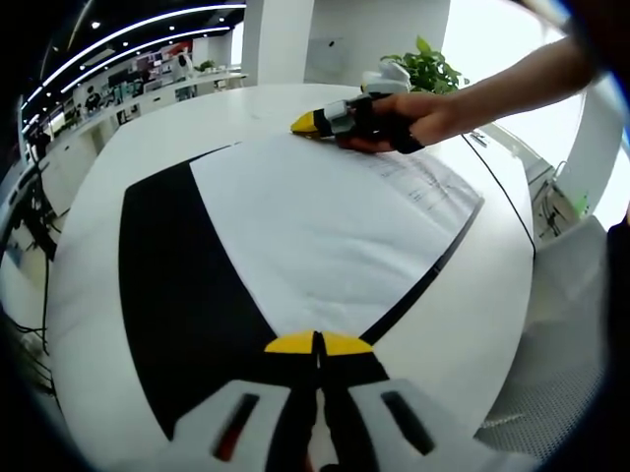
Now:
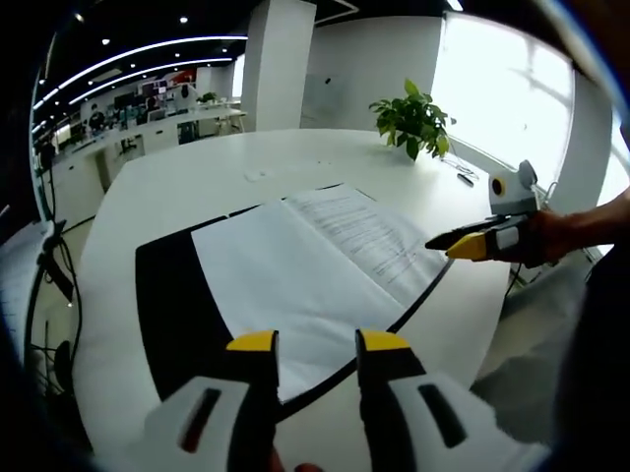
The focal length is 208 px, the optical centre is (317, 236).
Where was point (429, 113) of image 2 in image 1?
[442, 71]
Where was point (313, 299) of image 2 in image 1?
[344, 220]
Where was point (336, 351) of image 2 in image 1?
[381, 285]
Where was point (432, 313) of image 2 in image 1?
[476, 249]
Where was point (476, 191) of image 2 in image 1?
[490, 151]
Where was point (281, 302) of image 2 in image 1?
[303, 223]
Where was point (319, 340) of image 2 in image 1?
[358, 270]
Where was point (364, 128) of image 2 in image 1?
hidden
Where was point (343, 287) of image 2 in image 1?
[378, 209]
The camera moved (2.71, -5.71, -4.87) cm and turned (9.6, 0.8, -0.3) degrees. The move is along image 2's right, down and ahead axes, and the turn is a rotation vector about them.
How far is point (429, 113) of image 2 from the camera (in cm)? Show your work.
Match in image 1: (442, 71)
Lens distortion: too large to triangulate
Depth ≈ 70.6 cm
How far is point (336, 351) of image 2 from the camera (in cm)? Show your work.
Match in image 1: (381, 285)
Lens distortion: too large to triangulate
Depth ≈ 18.9 cm
